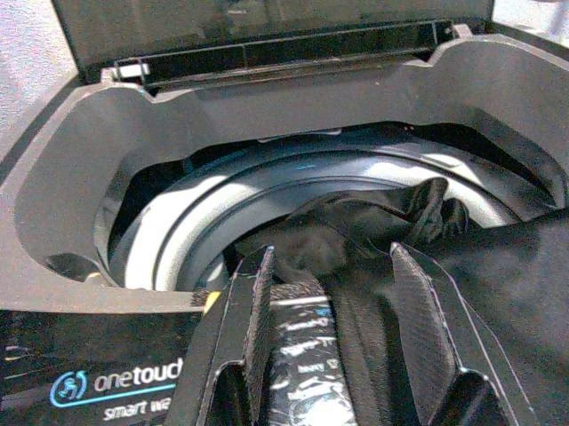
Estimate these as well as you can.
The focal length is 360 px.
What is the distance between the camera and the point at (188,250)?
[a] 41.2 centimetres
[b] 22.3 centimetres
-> a
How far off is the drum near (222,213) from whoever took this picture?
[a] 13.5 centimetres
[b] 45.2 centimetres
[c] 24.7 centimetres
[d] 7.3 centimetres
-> b
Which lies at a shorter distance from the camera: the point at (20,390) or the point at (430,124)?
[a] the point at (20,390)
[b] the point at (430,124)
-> a
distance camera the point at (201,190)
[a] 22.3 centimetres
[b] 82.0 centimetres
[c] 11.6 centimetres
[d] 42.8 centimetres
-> d
